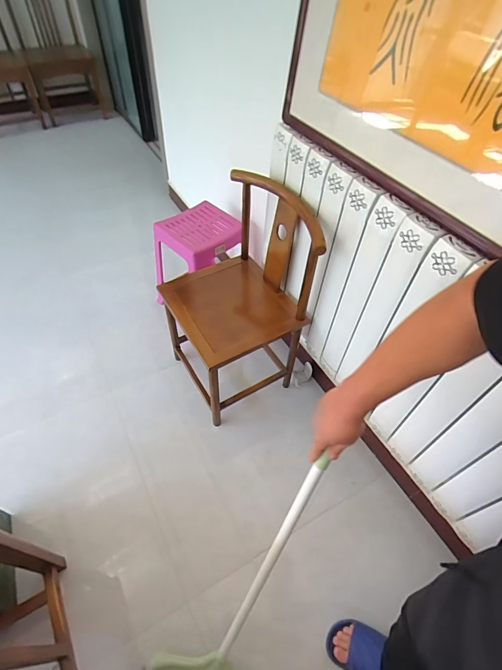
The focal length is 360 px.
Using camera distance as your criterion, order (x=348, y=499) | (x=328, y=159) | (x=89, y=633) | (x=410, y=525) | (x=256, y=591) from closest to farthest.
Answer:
(x=256, y=591) < (x=328, y=159) < (x=89, y=633) < (x=410, y=525) < (x=348, y=499)

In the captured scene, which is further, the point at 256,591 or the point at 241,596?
the point at 241,596

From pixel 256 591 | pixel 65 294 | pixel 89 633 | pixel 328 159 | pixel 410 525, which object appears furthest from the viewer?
pixel 65 294

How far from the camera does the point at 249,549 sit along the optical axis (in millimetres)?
1145

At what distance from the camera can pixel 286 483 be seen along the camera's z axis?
50.68 inches

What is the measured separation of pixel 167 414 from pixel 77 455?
0.35 meters

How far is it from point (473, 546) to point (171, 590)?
2.837ft

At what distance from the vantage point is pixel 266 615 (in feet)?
3.39

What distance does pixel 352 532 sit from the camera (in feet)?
3.84

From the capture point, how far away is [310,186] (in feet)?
3.13

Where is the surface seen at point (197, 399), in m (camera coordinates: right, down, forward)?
(-0.220, 0.264, 1.475)

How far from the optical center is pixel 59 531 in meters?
1.20

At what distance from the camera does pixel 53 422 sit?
139.8 cm

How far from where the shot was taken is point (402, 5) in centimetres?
63.1

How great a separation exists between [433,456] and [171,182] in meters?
2.19

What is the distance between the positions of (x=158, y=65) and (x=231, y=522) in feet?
7.40

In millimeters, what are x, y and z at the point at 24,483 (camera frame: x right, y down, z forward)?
(-820, 538, 1298)

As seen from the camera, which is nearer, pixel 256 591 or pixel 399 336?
pixel 399 336

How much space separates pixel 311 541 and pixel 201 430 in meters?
0.55

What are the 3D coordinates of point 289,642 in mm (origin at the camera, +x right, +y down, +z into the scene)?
(108, 862, 1007)

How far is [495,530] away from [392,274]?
0.65 meters

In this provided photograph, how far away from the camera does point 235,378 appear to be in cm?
180.1

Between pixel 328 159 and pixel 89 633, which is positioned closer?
pixel 328 159
